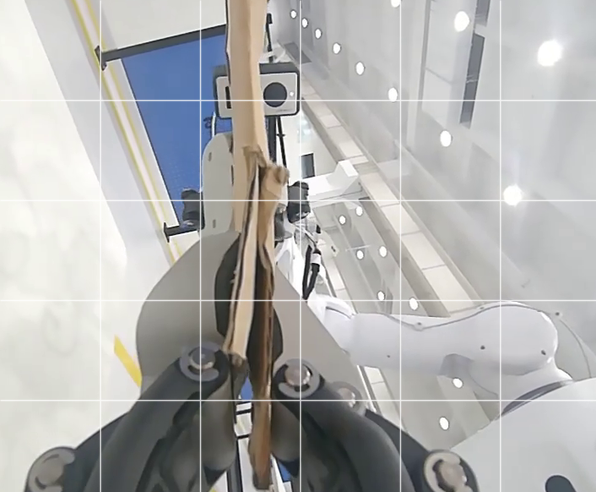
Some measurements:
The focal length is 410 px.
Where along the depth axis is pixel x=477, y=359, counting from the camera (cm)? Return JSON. {"estimate_cm": 56.8}
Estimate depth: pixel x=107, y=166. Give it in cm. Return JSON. {"estimate_cm": 241.8}
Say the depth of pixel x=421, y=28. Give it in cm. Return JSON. {"estimate_cm": 568.8}
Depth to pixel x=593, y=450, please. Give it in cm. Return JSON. {"estimate_cm": 38.1}
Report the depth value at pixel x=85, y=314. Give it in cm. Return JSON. {"estimate_cm": 44.3}
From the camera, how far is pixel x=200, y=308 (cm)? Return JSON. {"estimate_cm": 10.6}
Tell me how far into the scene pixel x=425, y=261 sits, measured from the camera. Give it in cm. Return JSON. {"estimate_cm": 608.8}
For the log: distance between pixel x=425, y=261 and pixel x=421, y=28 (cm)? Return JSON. {"estimate_cm": 316.6}
